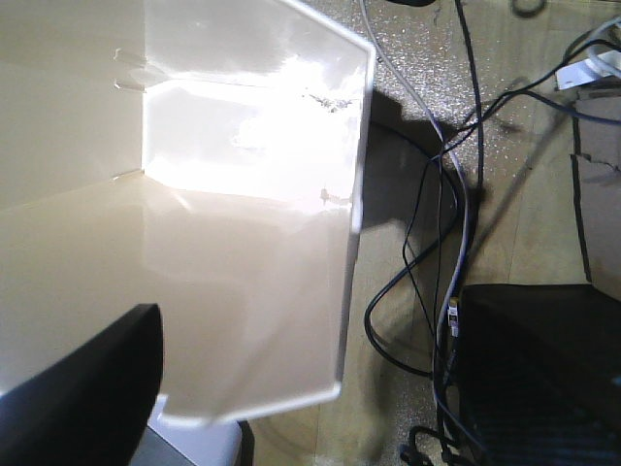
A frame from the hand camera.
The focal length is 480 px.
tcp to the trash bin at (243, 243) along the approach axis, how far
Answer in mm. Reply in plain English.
The approach-axis offset between the TCP and the trash bin at (243, 243) is 336 mm.
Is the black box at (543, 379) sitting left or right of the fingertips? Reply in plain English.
To line up with the black box at (543, 379), the gripper must shift right.
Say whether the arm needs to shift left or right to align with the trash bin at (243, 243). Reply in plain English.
To reach the trash bin at (243, 243), the hand has to go left.
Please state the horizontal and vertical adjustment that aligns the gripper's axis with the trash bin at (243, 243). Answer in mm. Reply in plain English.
The alignment correction needed for the trash bin at (243, 243) in the gripper frame is 65 mm left and 125 mm down.
